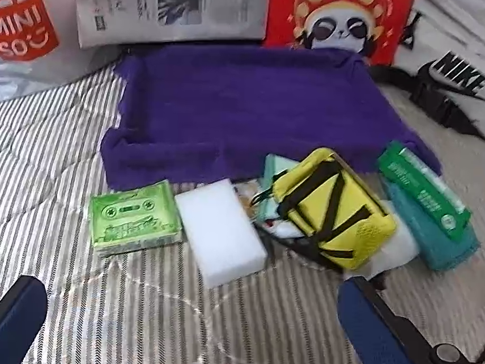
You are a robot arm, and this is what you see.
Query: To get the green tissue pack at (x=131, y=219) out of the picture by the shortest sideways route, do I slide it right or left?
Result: left
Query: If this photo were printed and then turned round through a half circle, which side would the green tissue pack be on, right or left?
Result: right
